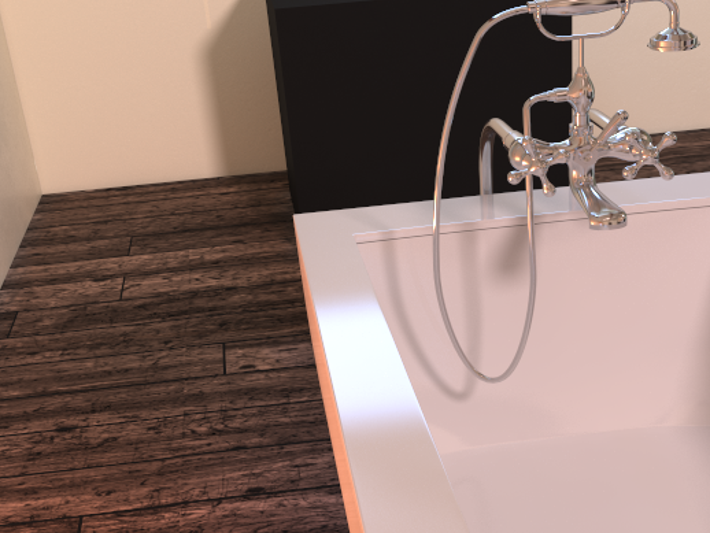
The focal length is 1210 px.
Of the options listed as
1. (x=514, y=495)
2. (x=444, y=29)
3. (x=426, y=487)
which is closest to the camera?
(x=426, y=487)

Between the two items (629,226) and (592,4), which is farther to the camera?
(629,226)

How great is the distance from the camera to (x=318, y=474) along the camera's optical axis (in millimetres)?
2557

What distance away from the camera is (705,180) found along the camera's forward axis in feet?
6.82

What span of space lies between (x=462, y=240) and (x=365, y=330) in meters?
0.45

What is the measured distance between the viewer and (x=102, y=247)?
415cm

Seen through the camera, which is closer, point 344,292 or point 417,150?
point 344,292

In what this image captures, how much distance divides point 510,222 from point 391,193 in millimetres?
1867

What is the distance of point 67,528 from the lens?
7.98 feet

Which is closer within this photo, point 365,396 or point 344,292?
point 365,396

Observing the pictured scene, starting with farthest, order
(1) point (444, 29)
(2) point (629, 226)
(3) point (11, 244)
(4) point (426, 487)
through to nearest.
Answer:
(3) point (11, 244)
(1) point (444, 29)
(2) point (629, 226)
(4) point (426, 487)

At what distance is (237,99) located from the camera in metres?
4.79

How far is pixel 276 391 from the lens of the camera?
2.96m

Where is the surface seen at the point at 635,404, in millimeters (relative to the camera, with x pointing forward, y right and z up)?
(2027, 472, -233)

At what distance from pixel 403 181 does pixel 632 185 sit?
1764 millimetres

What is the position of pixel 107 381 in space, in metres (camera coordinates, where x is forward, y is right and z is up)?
(3.09, -0.63, -0.29)

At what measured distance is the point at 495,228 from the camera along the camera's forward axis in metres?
1.97

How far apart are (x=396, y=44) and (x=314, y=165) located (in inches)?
17.2

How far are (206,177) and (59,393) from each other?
1.97 metres

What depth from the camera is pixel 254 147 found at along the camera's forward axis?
16.0ft

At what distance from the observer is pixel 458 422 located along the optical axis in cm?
200

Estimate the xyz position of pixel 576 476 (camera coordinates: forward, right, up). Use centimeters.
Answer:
(189, 35, -33)

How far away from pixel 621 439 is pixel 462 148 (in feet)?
6.28
